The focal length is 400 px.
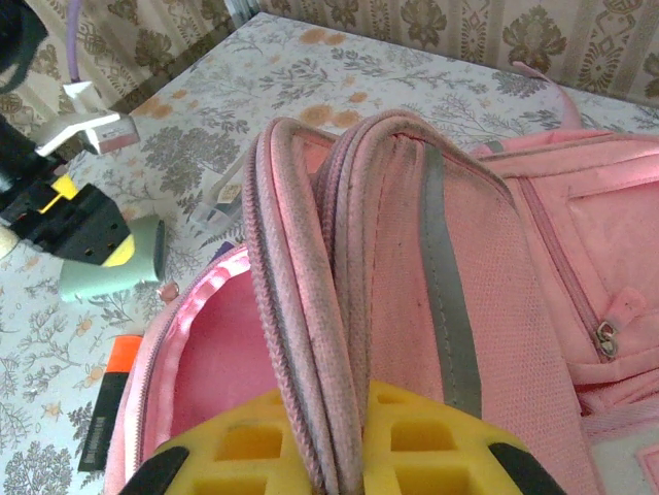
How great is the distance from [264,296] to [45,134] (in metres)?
0.35

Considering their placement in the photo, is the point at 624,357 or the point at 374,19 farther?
the point at 374,19

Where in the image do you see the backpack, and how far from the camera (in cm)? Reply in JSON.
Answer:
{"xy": [484, 237], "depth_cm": 20.4}

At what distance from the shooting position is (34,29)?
28.9 centimetres

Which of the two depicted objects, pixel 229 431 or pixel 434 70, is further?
pixel 434 70

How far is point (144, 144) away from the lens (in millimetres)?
536

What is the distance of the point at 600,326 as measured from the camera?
0.878ft

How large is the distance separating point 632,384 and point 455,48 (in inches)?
16.56

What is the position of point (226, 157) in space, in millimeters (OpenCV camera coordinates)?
(-127, -107, 480)

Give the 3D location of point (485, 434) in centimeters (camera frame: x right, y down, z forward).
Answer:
(2.5, 3.1, 6.5)

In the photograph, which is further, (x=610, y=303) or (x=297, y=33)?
(x=297, y=33)

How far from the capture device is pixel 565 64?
0.42 meters

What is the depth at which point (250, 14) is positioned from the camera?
2.319 ft

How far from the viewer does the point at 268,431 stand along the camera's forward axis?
0.232 ft

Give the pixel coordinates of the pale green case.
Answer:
[114, 272]

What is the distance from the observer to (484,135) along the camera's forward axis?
40.3 cm

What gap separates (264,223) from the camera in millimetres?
75

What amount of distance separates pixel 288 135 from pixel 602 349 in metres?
0.27

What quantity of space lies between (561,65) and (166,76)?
591mm
